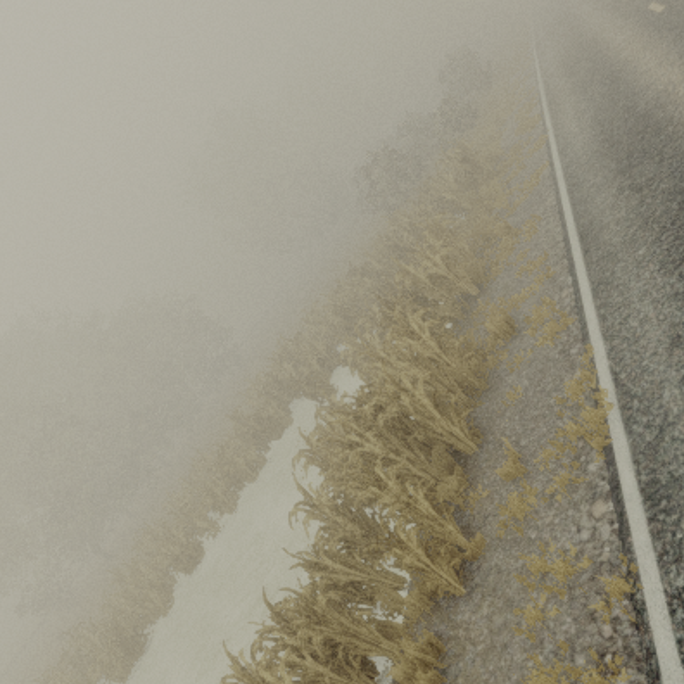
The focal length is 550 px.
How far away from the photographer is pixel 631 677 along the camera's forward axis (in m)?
4.66

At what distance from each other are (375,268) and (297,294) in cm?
3244

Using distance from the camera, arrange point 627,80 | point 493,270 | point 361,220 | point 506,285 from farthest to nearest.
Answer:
1. point 361,220
2. point 627,80
3. point 493,270
4. point 506,285

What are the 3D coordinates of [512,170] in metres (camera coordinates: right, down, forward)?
(5.28, -5.53, 18.72)

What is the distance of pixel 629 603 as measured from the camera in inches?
201

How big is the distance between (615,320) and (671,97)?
602 cm

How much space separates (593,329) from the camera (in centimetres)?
821

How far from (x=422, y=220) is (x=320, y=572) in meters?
15.7

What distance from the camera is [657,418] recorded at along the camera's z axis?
6.09 m

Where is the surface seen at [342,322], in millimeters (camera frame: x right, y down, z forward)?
(-99, -747, 20476)

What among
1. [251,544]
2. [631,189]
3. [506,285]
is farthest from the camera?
[251,544]

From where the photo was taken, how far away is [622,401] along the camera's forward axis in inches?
264

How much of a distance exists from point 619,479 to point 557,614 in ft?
4.76

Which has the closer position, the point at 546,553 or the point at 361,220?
the point at 546,553

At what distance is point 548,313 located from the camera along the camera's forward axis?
9818 millimetres

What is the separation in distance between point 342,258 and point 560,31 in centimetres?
1693

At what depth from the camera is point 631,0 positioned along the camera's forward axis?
19.7 m

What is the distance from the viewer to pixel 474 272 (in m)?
13.6

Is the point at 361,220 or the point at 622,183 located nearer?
the point at 622,183

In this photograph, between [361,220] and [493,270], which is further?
[361,220]

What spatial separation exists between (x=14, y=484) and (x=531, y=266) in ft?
103

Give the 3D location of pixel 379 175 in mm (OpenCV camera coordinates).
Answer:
(1882, -9479, 31937)

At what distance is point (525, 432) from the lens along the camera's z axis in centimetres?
807
